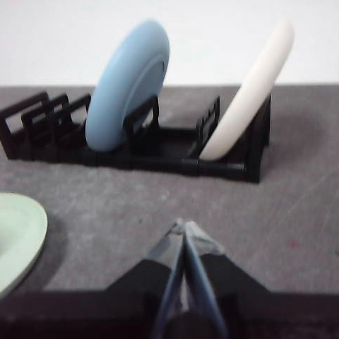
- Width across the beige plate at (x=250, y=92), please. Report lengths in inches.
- 1.2 in.
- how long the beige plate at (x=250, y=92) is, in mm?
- 165 mm.
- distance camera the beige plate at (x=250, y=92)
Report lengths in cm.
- 31.8 cm.
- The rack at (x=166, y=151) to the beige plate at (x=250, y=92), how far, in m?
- 0.197 m.
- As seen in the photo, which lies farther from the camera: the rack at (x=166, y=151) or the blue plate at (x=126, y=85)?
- The rack.
